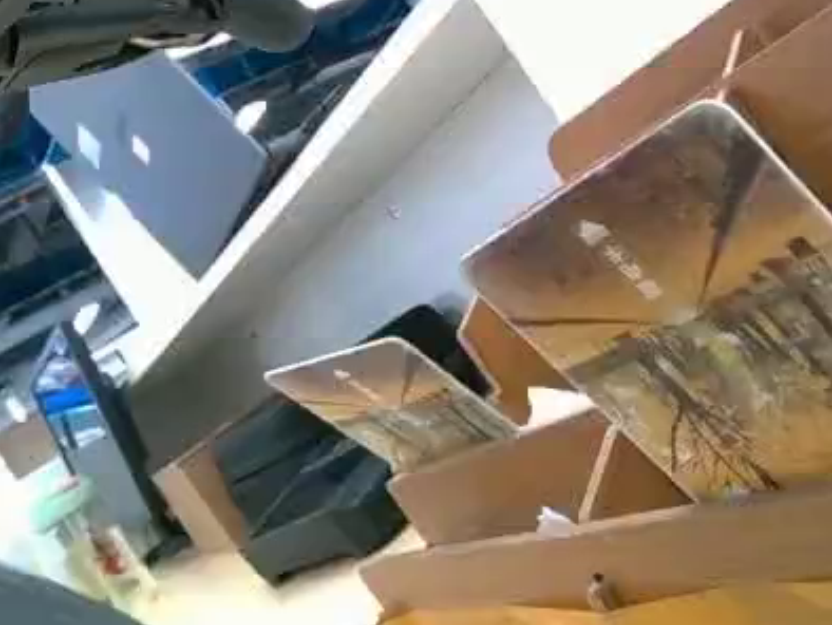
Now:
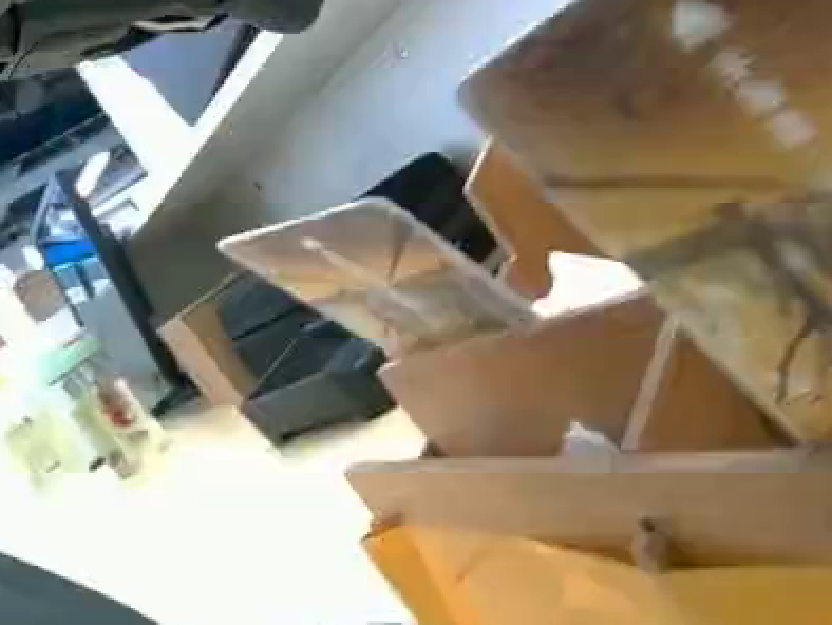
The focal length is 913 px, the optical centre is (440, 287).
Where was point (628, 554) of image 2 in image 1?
[584, 603]
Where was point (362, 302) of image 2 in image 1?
[377, 423]
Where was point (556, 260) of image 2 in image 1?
[532, 394]
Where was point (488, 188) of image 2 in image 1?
[475, 331]
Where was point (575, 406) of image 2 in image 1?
[545, 499]
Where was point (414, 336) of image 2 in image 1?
[418, 453]
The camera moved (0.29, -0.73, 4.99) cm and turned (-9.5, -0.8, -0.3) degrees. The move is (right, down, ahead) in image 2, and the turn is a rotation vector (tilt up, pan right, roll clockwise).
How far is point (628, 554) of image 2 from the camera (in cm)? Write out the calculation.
Same point in image 1: (584, 603)
Lens distortion: small
Corrected for the turn = (584, 603) rotated by (9.5, 0.8, 0.3) degrees = (590, 443)
Disparity in y = 443 - 554 = -111 px
Pixels from centre = 443 - 287 = 156 px
Depth = (focal length × move down - pixels from centre × move ahead) / disparity = (913 × (-0.73) - 156 × 4.99) / (-111) = (-666.49 - 778.44) / (-111) = -1444.93 / (-111) = 13.0 cm
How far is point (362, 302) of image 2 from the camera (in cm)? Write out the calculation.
Same point in image 1: (377, 423)
Lens distortion: small
Corrected for the turn = (377, 423) rotated by (9.5, 0.8, 0.3) degrees = (390, 270)
Disparity in y = 270 - 302 = -32 px
Pixels from centre = 270 - 287 = -17 px
Depth = (focal length × move down - pixels from centre × move ahead) / disparity = (913 × (-0.73) - (-17) × 4.99) / (-32) = (-666.49 - (-84.83)) / (-32) = -581.66 / (-32) = 18.2 cm
